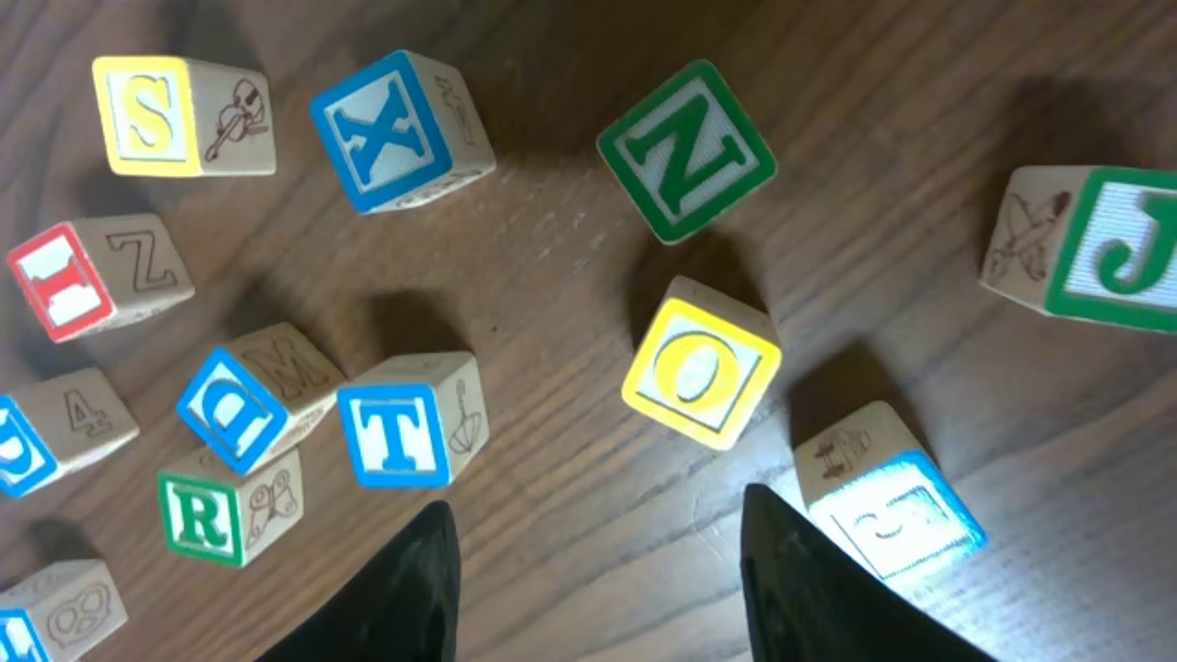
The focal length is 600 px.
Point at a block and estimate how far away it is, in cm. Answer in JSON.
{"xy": [398, 125], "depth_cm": 14.2}
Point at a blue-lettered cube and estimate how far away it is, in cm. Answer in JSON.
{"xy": [411, 405], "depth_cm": 16.1}
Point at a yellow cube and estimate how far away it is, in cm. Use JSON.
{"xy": [705, 366], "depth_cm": 14.0}
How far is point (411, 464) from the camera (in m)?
0.165
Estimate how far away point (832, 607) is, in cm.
6.1
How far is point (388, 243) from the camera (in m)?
0.184
